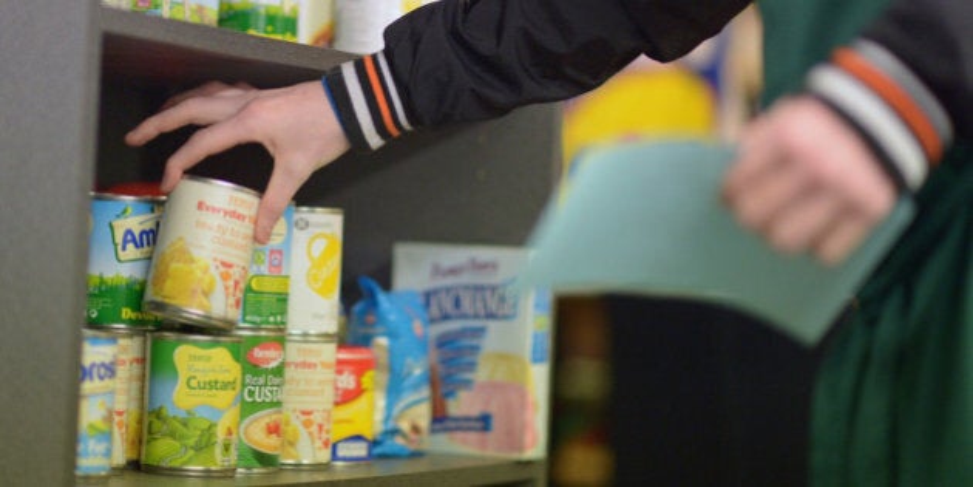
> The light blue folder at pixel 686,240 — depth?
5.4ft
